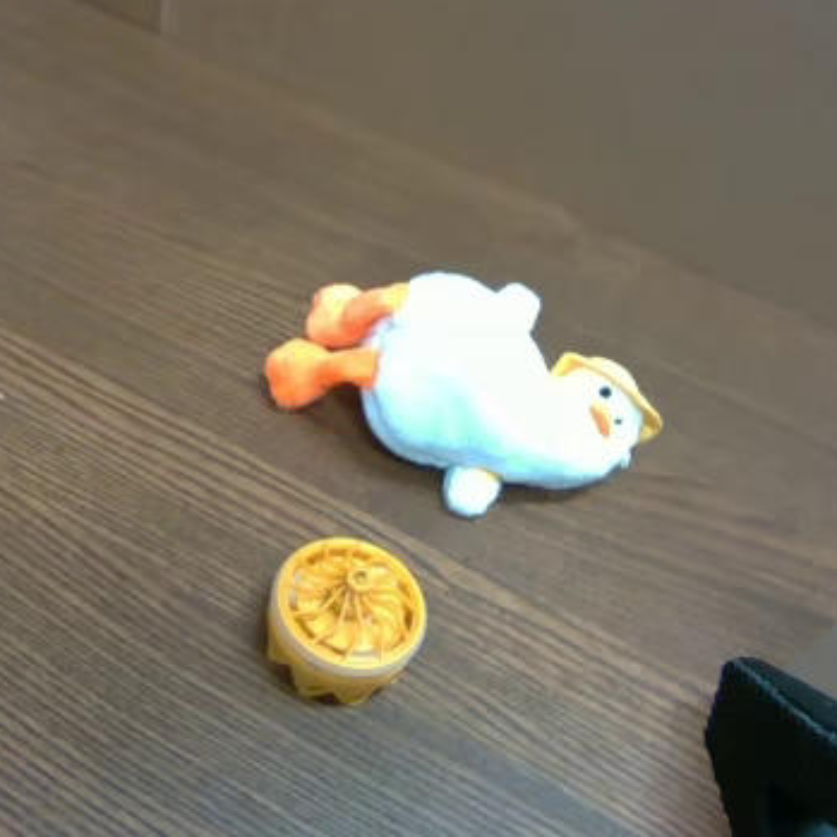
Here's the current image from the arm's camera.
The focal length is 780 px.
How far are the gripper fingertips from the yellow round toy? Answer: About 15.8cm.
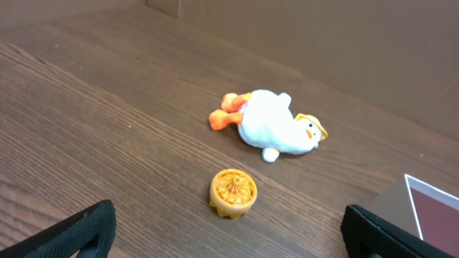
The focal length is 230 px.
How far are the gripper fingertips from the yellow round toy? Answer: About 15.7cm.
